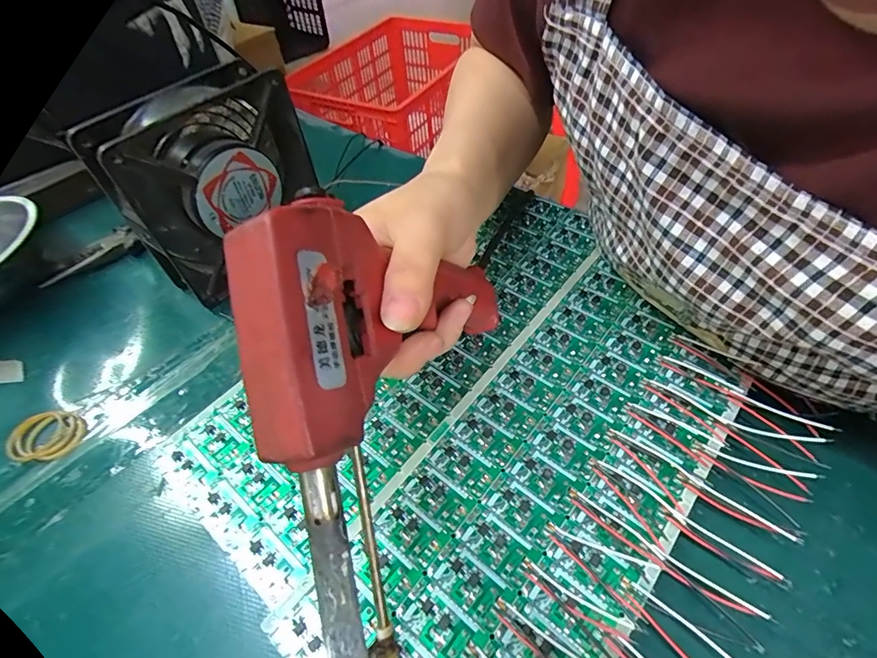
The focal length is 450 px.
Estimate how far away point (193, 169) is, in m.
0.277
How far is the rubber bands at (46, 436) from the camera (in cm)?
25.1
